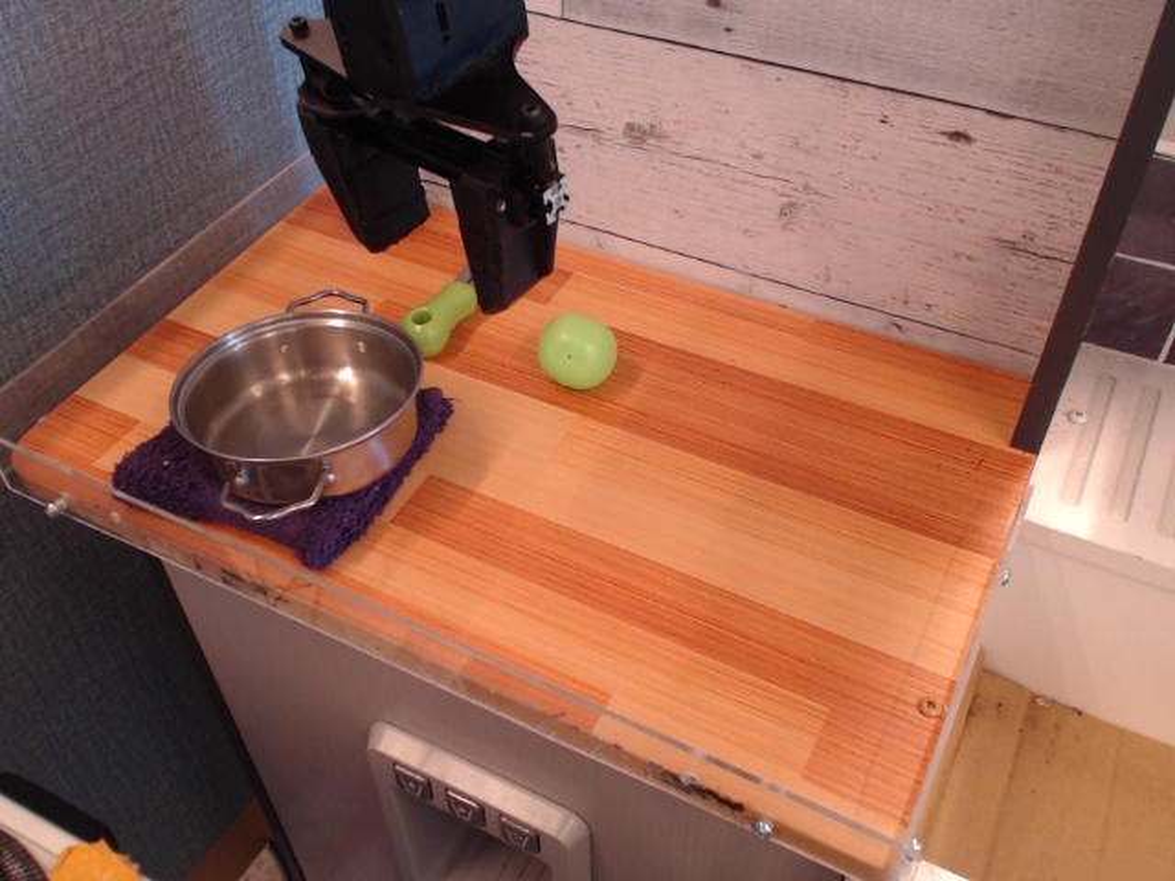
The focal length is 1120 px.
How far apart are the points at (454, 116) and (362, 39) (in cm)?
3.1
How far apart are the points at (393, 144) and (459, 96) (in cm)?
3.9
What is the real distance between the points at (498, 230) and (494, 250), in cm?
0.7
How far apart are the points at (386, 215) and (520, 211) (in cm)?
7.3
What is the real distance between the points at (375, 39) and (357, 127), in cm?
5.0
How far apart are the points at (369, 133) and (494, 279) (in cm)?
5.9
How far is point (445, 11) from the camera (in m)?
0.283
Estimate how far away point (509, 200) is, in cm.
29.5
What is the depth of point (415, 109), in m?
0.289
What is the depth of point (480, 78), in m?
0.293
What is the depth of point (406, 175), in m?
0.353
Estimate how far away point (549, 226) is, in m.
0.319
